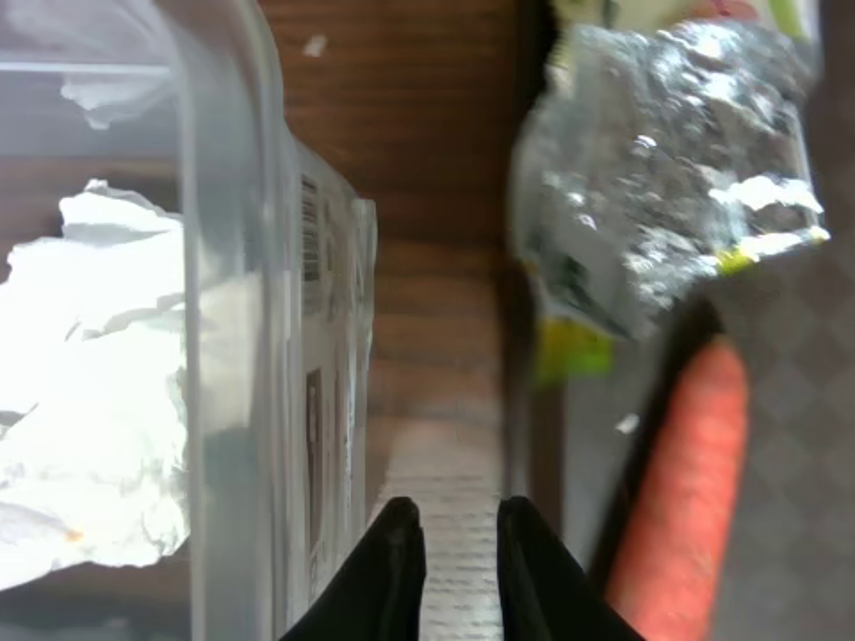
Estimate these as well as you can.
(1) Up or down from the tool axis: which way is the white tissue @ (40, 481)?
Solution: For pointing at the white tissue @ (40, 481), the required vertical shift in the tool frame is down.
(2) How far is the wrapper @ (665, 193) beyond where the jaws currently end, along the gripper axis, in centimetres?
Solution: The wrapper @ (665, 193): 5.0 centimetres.
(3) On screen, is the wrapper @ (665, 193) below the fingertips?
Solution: No.
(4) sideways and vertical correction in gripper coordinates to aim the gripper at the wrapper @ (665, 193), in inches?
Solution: The alignment correction needed for the wrapper @ (665, 193) in gripper coordinates is 1.7 inches to the right and 1.7 inches up.
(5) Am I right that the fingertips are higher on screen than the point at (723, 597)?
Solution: Yes.
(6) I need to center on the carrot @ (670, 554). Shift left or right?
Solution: From what I can see, right.
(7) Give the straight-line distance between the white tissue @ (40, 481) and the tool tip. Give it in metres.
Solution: The fingertips are 0.117 metres from the white tissue @ (40, 481).
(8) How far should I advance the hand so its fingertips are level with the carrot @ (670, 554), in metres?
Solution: The carrot @ (670, 554) is 0.026 metres ahead.
